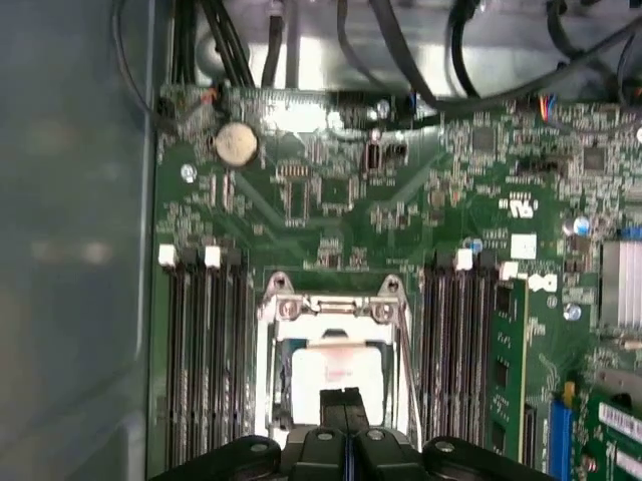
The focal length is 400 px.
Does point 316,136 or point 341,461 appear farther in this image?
point 316,136

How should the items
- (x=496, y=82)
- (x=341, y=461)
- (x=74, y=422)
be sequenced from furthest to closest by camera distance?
(x=496, y=82)
(x=74, y=422)
(x=341, y=461)

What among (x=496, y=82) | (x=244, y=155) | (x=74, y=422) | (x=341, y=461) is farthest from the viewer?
(x=496, y=82)

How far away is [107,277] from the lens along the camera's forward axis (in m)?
0.157

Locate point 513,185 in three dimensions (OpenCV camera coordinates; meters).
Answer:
(0.098, -0.030, 0.200)

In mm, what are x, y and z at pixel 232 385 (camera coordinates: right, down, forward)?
(-42, 68, 193)

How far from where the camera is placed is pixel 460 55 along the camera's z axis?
0.204m

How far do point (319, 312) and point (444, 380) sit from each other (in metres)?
0.071

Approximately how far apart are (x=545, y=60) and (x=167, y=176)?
0.686ft

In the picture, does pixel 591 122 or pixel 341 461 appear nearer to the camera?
pixel 341 461

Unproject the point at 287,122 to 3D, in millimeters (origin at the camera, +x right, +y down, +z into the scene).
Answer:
(-16, -60, 197)

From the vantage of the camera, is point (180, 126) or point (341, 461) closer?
point (341, 461)

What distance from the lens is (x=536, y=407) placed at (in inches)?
7.86

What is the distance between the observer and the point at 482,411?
0.196m

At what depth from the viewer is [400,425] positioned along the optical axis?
0.643 ft

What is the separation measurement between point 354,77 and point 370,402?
0.164 m

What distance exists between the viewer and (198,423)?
0.193 metres

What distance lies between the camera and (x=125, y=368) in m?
0.175

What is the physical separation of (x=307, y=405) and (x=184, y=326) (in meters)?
0.070

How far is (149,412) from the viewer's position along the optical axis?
0.193m

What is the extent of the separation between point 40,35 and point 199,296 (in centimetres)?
11.8

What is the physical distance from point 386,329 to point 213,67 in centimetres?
16.3

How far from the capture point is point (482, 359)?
7.64 inches
